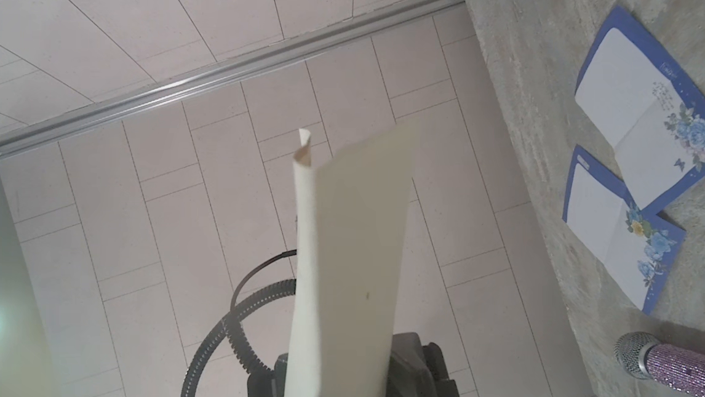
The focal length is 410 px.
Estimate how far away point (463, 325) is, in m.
0.740
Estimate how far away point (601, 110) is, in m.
0.476
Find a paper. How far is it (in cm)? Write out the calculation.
Position in the image: (650, 111)
Edge pixels: (591, 47), (695, 183)
Span in the image = √((695 - 591)² + (183 - 47)²) = 171 px
Real span ≈ 16.7 cm
Depth = focal length · real span / span in the image = 410 · 16.7 / 171 = 40.0 cm
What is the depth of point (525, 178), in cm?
69.6
